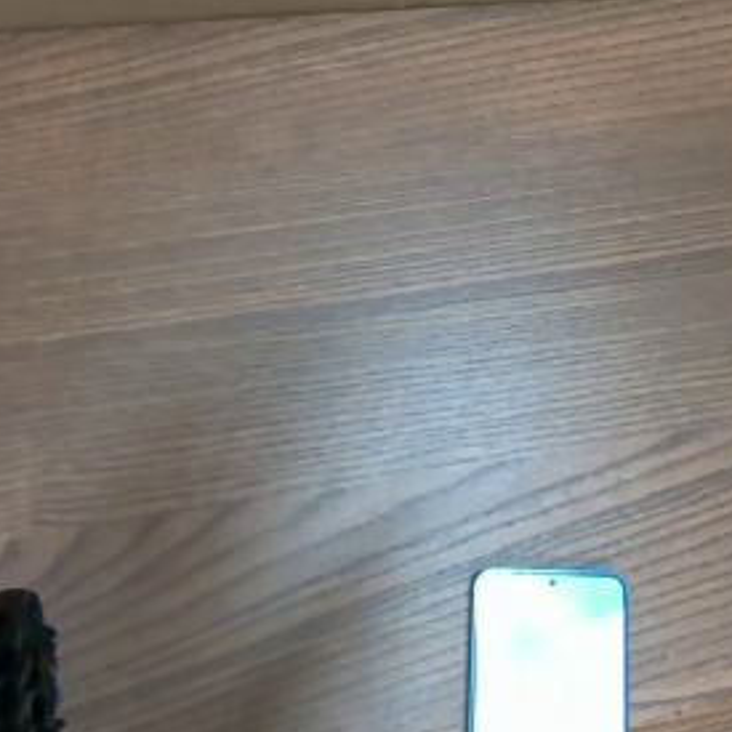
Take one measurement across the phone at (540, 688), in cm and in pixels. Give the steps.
Actual size ≈ 7.4 cm
Endpoints: (469, 688), (624, 688)
Apparent size = 624 - 469 = 155 px
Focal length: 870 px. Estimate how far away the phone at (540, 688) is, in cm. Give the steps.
Distance = focal length * actual size / apparent size = 870 * 7.4 / 155 = 41.5 cm
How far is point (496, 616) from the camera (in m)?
0.410
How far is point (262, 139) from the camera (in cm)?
45.3
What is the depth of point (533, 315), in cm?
45.6
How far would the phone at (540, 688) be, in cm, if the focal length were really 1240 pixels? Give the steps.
Distance = focal length * actual size / apparent size = 1240 * 7.4 / 155 = 59.2 cm
